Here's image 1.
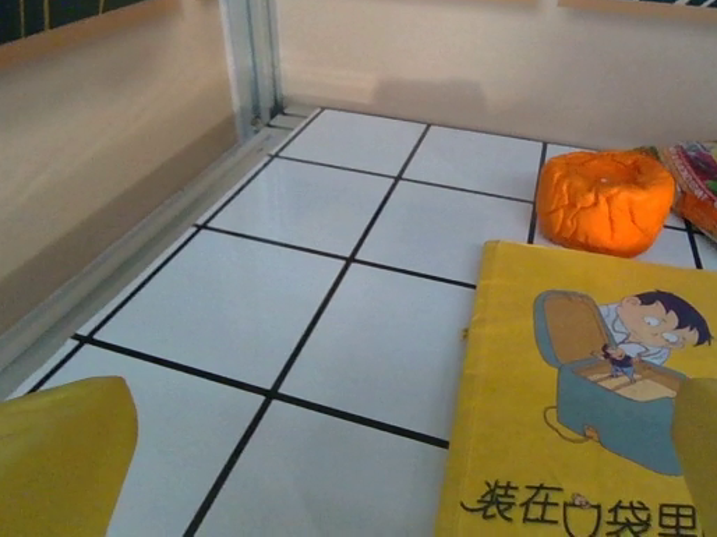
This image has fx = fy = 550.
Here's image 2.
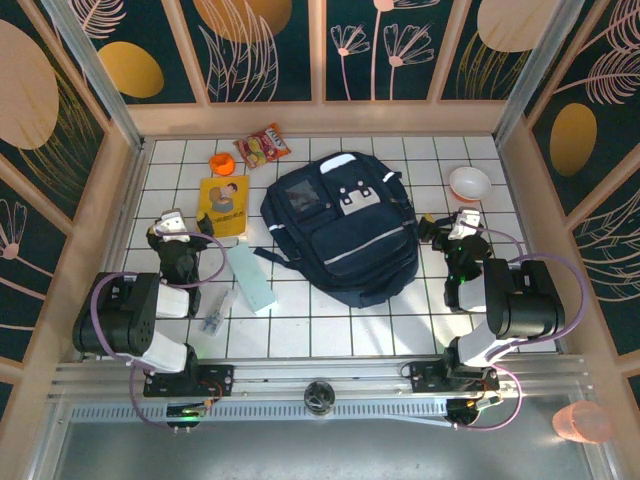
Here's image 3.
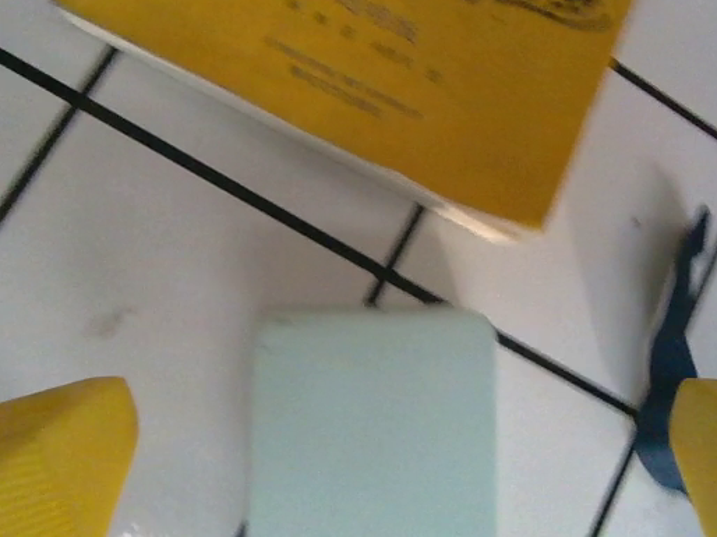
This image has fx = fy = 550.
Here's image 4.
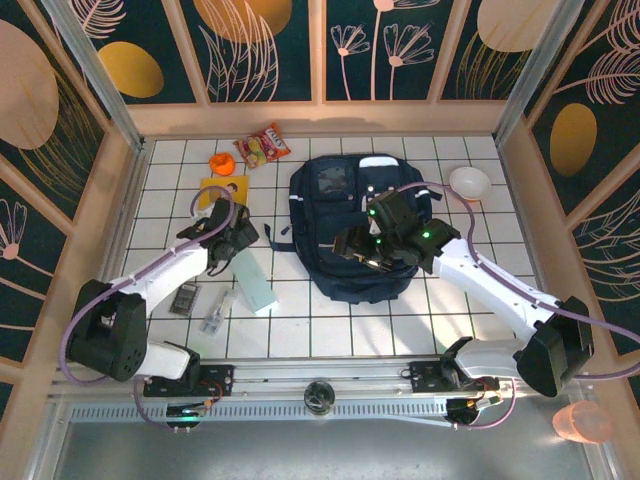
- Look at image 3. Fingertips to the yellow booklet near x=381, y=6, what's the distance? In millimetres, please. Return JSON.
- {"result_mm": 108}
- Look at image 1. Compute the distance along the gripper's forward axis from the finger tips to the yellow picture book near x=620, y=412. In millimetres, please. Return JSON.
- {"result_mm": 93}
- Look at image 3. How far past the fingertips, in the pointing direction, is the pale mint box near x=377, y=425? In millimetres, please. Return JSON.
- {"result_mm": 30}
